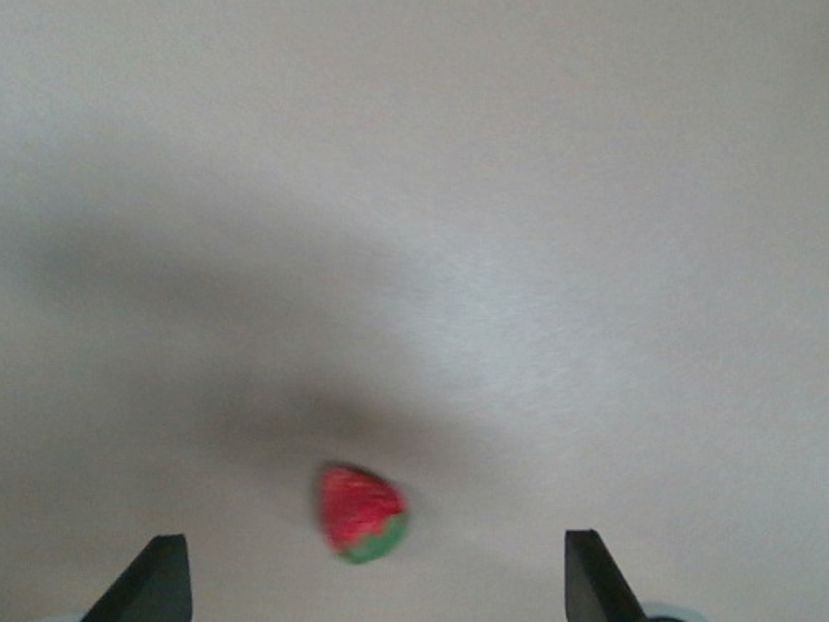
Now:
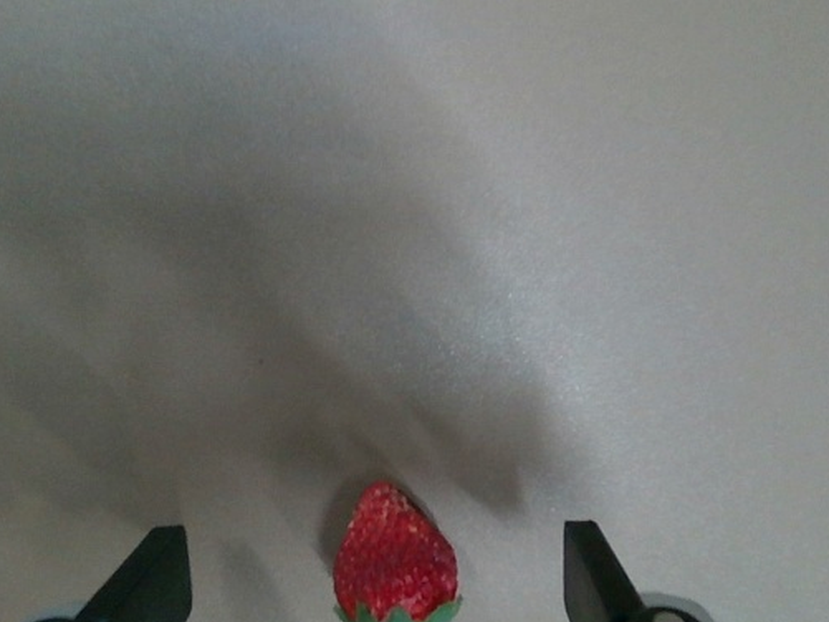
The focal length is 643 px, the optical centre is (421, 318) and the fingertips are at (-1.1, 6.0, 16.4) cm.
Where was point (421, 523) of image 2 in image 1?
[377, 487]
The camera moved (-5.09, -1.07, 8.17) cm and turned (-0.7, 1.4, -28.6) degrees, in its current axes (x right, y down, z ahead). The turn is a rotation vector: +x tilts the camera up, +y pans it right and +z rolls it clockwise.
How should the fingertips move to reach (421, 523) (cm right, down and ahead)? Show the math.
Same point in image 1: (377, 487)
Lens distortion: small
With the camera's turn undone = (377, 487) rotated by (0.7, -1.4, 28.6) degrees = (288, 434)
Disparity in x = 288 − 421 = -133 px
Pixels from centre = 288 − 421 = -133 px
Depth = (focal length × move right − pixels from centre × move ahead) / disparity = (643 × (-5.09) − (-133) × 8.17) / (-133) = (-3272.87 − (-1086.61)) / (-133) = -2186.26 / (-133) = 16.4 cm
Right of the camera = (x − centre x) × depth / focal length = (421 − 421) × 16.4 / 643 = 0.0 cm
Down from the camera = (y − centre y) × depth / focal length = (523 − 318) × 16.4 / 643 = 5.2 cm
From the fingertips = (right, down, depth) − fingertips = (0.0, 5.2, 16.4) − (-1.1, 6.0, 16.4) = (1.1, -0.8, 0.0) cm
Would closing now pinch that exact spot? yes
